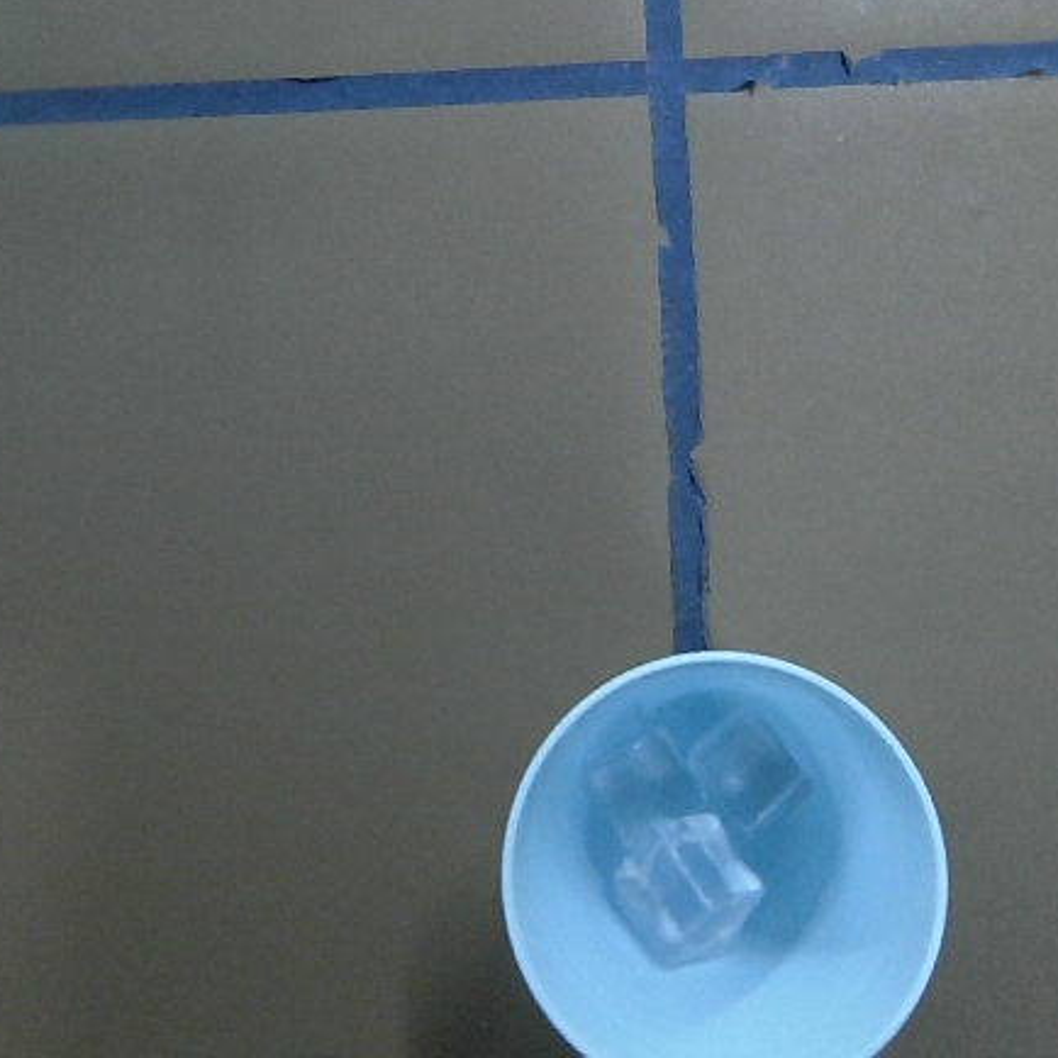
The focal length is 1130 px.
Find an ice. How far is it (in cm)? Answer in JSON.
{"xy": [688, 893], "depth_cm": 26.6}
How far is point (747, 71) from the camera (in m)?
0.303
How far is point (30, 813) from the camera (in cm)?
28.3
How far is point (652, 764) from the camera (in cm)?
27.1
